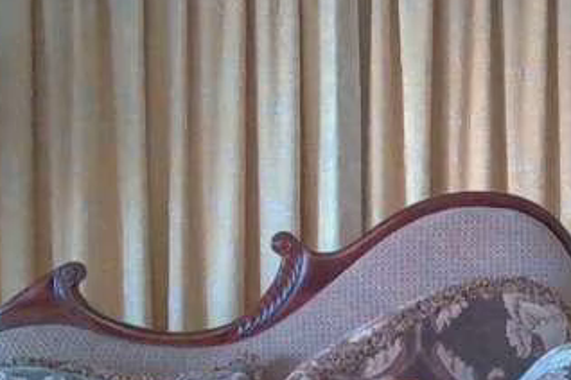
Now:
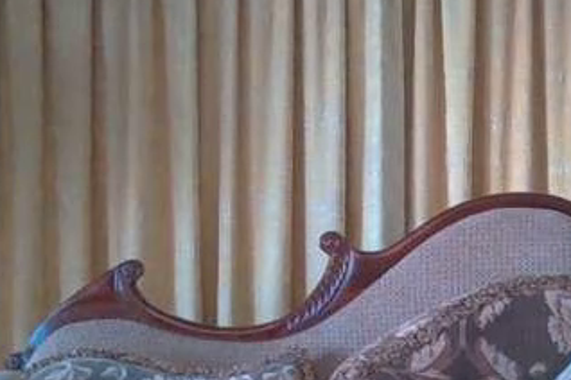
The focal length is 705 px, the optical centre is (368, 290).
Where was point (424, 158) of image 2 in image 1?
[381, 155]
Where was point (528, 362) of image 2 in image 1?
[486, 368]
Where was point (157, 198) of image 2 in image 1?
[103, 196]
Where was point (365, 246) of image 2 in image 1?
[320, 247]
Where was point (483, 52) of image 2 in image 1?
[441, 47]
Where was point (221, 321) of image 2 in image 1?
[171, 325]
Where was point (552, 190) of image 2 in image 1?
[511, 189]
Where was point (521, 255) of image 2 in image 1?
[479, 256]
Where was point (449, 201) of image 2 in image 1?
[407, 200]
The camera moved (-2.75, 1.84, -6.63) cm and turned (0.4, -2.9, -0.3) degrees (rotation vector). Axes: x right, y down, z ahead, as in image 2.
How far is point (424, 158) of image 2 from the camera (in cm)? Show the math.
In image 1: (381, 155)
Lens distortion: small
Without the rotation = (381, 155) rotated by (-0.4, 2.9, 0.3) degrees = (417, 160)
Shift in x = 417 - 424 = -7 px, too small to triangulate
Depth by eye ≈ 245.8 cm
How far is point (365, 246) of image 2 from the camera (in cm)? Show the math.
In image 1: (320, 247)
Lens distortion: small
Without the rotation = (320, 247) rotated by (-0.4, 2.9, 0.3) degrees = (356, 252)
Shift in x = 356 - 365 = -9 px, too small to triangulate
Depth by eye ≈ 243.1 cm
